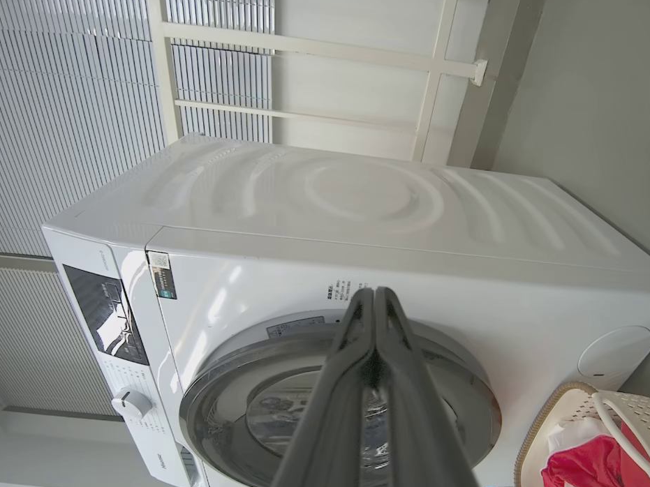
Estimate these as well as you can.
Which is the more faraway one, the spot at pixel (604, 400) or the spot at pixel (110, 128)? Return JSON.
Answer: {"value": "spot at pixel (110, 128)"}
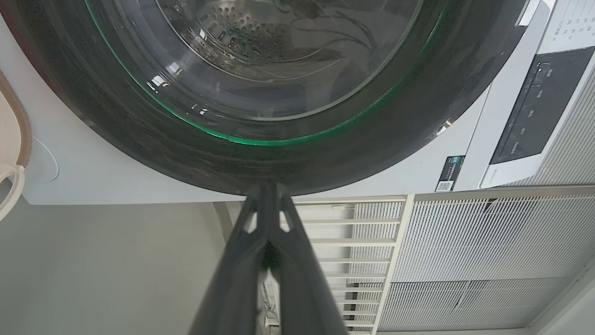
Which is the more faraway one, the spot at pixel (117, 101) or the spot at pixel (5, 328)? Return JSON.
Answer: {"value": "spot at pixel (5, 328)"}
